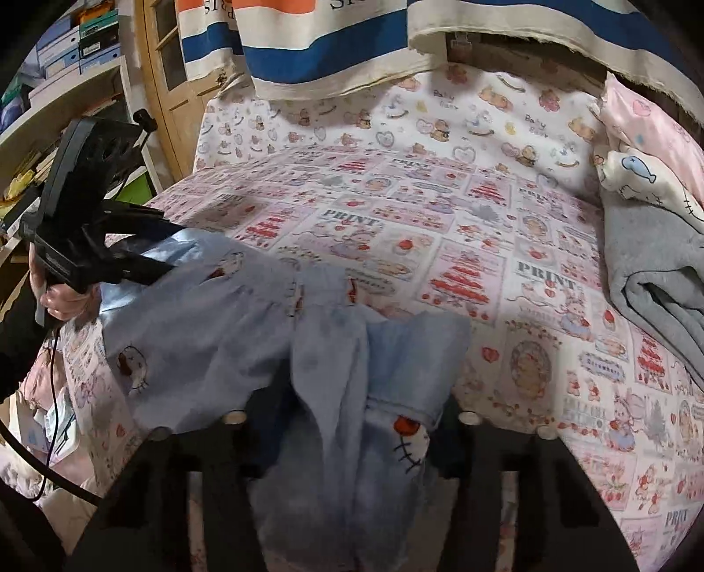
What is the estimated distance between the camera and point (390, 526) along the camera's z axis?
0.072 metres

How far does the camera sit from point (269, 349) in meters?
0.121

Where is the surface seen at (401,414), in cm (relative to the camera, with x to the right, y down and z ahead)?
(1.6, 4.1, 8.6)

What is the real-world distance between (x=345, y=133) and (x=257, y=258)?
353 millimetres

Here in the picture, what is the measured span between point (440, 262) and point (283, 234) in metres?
0.132

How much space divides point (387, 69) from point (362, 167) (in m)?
0.162

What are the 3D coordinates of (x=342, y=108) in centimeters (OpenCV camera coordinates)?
(-1.9, -31.6, 37.7)

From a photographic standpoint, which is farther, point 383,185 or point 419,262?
point 383,185

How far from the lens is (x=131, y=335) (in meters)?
0.115

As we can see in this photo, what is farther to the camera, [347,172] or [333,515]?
[347,172]

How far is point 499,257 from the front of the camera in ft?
0.607

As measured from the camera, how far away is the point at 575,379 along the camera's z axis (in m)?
0.111

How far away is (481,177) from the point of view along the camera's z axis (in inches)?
11.44

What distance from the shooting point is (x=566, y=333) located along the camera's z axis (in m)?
0.133

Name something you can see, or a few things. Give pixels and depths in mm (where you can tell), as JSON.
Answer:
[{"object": "striped cloth", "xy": [335, 49]}, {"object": "light blue pants", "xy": [211, 335], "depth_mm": 121}, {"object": "bed", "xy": [440, 247], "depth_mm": 197}, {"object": "folded grey blanket", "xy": [651, 269]}]

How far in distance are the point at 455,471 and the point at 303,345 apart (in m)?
0.076

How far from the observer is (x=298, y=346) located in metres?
0.110

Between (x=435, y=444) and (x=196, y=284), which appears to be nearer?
(x=435, y=444)
